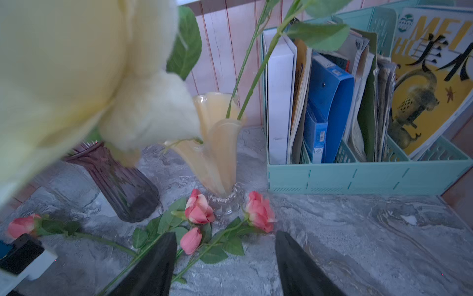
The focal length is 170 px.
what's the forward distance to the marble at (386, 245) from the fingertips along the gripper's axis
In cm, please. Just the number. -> 12.8
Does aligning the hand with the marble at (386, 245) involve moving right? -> Yes.
